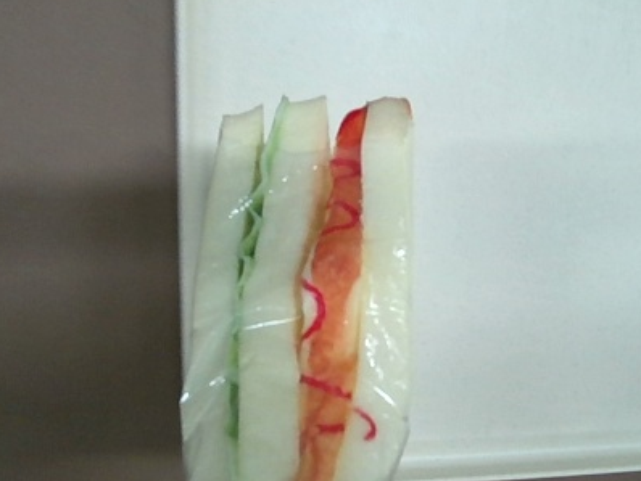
What's the camera depth reading for point [620, 60]? Report lengths in metres. Approximately 0.287 m.
I'd like to know the distance between point [245, 55] and point [556, 34]. Report lengths in metres. Approximately 0.144 m.
Estimate the distance from the camera to point [281, 229]. Report lengths in metres. Approximately 0.135 m.
How far does the camera sit from point [218, 111]? Report lengths in metres. Approximately 0.279 m.
What distance is point [142, 206] from the camera at? Report lengths in metres. Approximately 0.287 m.
Range to point [417, 20]? Report lengths in metres. Approximately 0.277 m.
